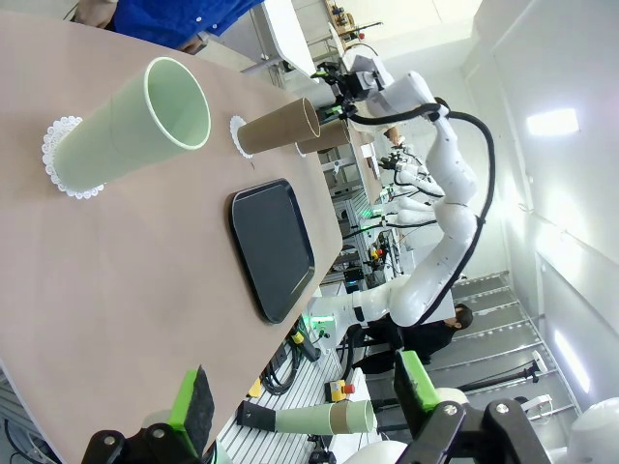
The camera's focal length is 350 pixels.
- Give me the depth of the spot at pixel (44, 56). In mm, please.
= 275
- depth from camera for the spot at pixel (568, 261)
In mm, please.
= 2862
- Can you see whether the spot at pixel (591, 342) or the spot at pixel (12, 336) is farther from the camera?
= spot at pixel (591, 342)
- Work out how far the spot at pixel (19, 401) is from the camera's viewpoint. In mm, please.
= 211
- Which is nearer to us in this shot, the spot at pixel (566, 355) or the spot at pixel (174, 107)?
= spot at pixel (174, 107)
